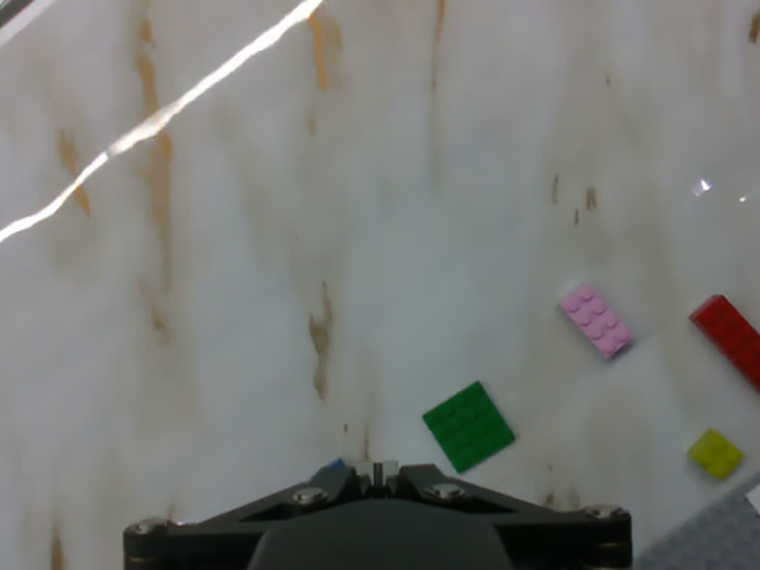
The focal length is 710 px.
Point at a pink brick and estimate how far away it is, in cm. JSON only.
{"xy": [585, 306], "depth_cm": 32.9}
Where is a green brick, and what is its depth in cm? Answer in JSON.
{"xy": [466, 421], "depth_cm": 33.8}
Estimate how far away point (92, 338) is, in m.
0.36
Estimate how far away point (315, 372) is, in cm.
34.8
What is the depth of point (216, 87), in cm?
35.6
